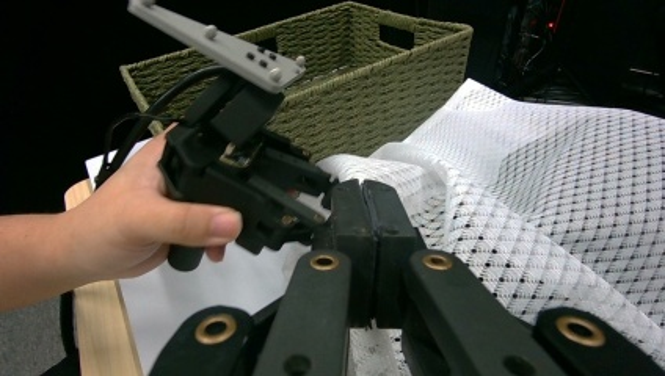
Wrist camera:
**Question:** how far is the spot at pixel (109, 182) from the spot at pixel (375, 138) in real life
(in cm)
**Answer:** The straight-line distance between the spot at pixel (375, 138) and the spot at pixel (109, 182) is 29.1 centimeters.

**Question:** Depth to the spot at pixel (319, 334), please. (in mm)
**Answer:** The estimated depth of the spot at pixel (319, 334) from the camera is 53 millimeters.

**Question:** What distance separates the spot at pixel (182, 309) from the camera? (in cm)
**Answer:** The spot at pixel (182, 309) lies at roughly 29.9 centimeters from the camera.

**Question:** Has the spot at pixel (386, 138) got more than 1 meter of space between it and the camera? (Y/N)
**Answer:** N.

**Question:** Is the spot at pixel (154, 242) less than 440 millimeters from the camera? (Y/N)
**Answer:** Y.

